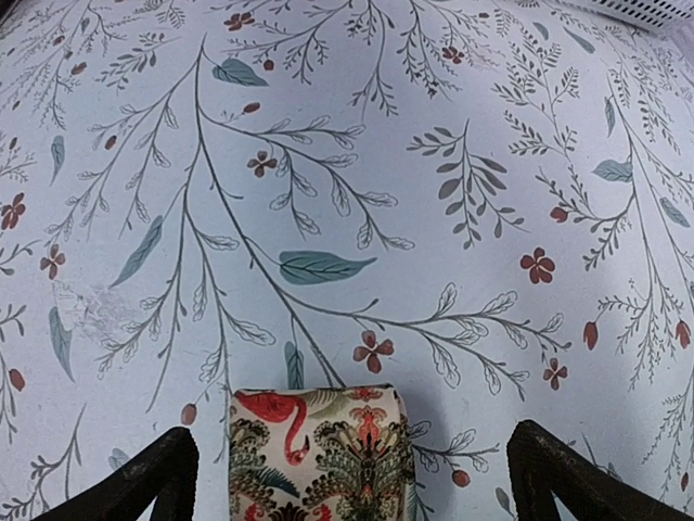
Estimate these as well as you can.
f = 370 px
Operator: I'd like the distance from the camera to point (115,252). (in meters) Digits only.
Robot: 0.130
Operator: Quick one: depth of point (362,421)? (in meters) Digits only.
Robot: 0.088
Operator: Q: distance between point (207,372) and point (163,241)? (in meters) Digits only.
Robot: 0.054
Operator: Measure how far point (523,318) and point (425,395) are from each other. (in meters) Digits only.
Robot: 0.050
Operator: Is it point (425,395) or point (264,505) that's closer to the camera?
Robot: point (264,505)
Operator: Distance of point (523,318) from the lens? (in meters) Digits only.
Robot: 0.135
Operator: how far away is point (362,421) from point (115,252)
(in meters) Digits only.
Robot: 0.115
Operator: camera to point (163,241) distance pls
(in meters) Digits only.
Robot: 0.133
